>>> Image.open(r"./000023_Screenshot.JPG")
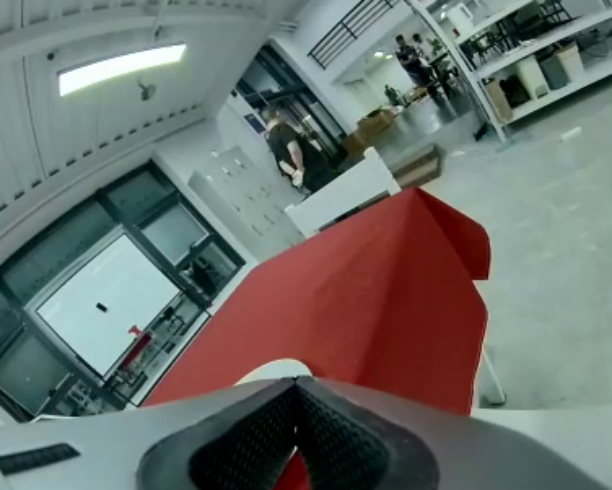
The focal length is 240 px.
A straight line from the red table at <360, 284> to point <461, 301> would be 17.8 centimeters long.
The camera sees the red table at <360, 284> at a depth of 27.4 centimeters.
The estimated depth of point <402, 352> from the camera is 20.9 centimeters.
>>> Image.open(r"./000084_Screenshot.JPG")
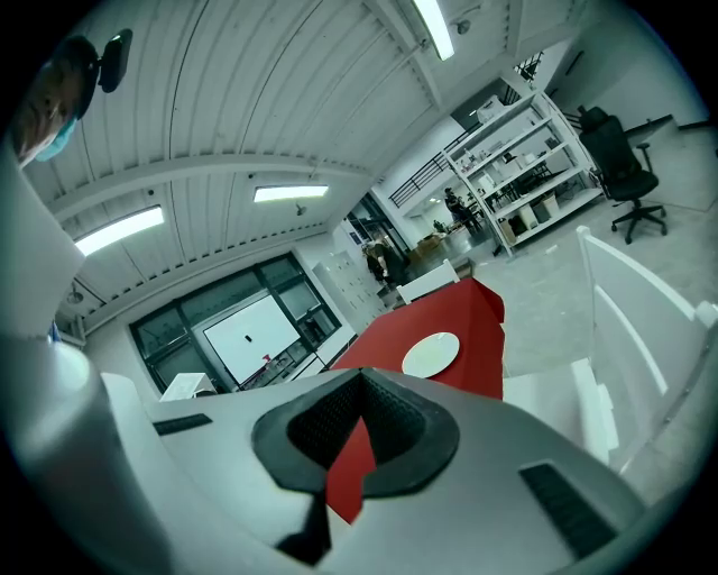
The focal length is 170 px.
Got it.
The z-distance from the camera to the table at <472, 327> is 36.3 centimeters.
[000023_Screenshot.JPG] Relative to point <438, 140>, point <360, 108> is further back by 222.6 centimeters.
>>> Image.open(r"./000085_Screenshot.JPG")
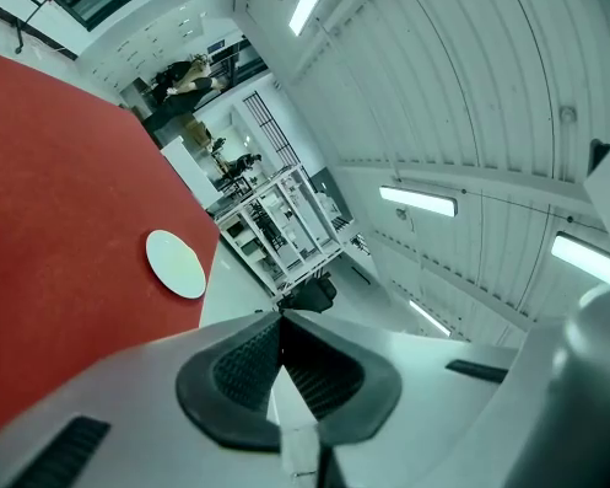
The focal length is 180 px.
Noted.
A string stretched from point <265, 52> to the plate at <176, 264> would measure 372.7 centimeters.
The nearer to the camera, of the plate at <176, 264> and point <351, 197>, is the plate at <176, 264>.
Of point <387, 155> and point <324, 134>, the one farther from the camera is point <324, 134>.
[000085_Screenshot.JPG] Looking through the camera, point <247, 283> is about 276.7 centimeters away.
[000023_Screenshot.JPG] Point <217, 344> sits 43.6 centimeters from the camera.
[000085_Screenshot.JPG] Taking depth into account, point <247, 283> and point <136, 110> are 331.6 centimeters apart.
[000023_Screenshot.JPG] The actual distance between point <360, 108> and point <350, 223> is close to 525.6 centimeters.
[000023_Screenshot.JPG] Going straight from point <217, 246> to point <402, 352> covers 343.6 centimeters.
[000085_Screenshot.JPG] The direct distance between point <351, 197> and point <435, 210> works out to 219.8 centimeters.
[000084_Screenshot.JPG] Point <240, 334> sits 191.4 centimeters from the camera.
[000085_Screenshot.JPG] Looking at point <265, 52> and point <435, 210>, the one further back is point <265, 52>.
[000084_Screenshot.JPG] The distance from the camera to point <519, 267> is 157.1 centimeters.
